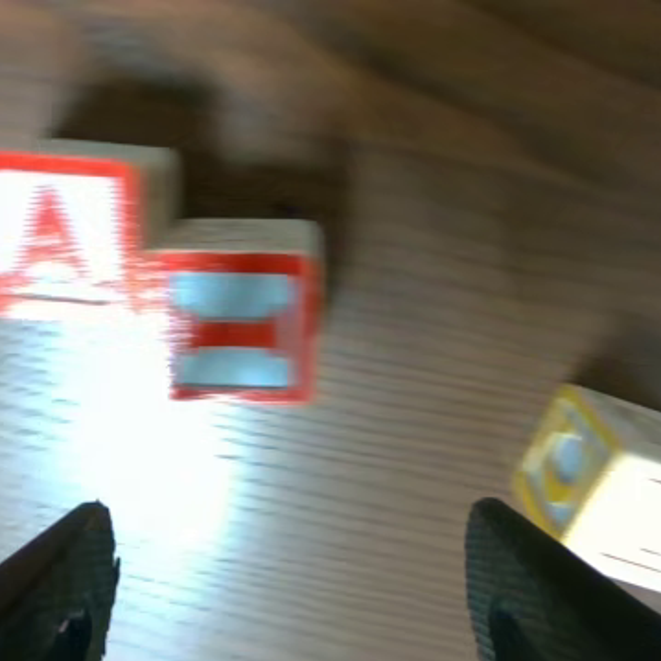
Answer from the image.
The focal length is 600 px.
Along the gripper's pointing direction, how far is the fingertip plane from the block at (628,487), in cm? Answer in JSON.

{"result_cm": 2.1}

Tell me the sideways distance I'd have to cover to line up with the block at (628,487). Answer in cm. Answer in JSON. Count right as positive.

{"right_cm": 6.8}

